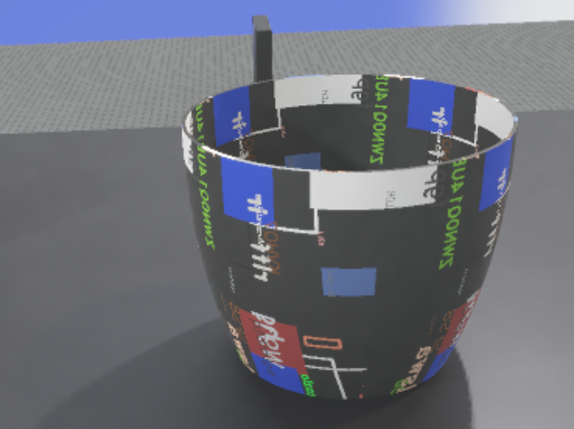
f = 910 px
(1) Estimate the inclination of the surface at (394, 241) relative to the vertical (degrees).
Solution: ~3 deg.
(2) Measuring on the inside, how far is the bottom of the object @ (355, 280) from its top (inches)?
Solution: ~5.0 inches.
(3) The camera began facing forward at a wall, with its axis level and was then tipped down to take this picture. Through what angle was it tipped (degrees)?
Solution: ~23 deg.
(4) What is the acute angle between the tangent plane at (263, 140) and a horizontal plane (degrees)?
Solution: ~86 deg.
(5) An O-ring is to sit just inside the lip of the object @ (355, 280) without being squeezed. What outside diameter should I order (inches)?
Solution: ~6.3 inches.
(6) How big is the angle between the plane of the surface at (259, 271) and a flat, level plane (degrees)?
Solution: ~83 deg.
